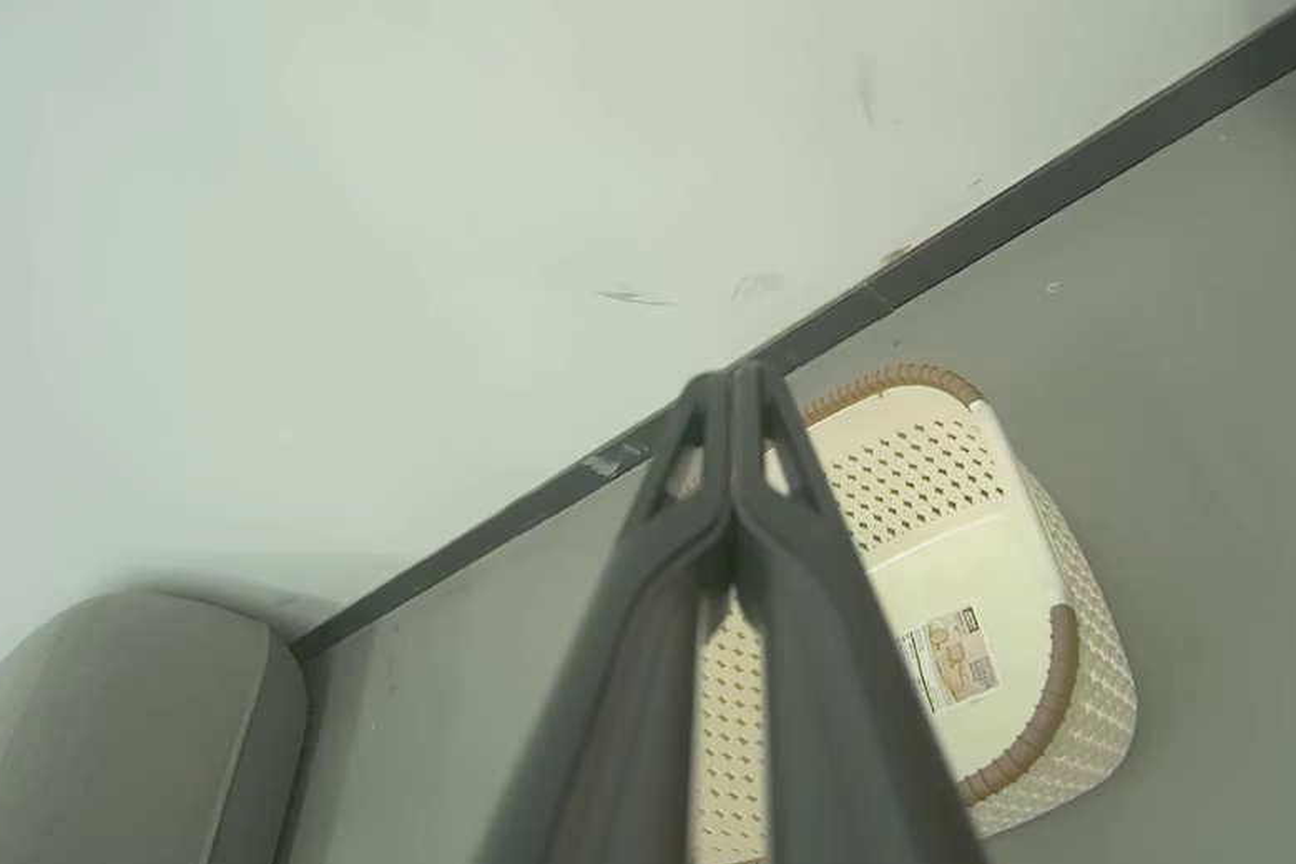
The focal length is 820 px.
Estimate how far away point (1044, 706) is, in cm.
30.6
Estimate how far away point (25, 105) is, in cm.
51.4
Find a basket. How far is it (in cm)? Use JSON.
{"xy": [991, 597], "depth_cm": 48.2}
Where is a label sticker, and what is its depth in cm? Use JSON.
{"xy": [946, 650], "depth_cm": 48.5}
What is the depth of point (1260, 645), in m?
0.385
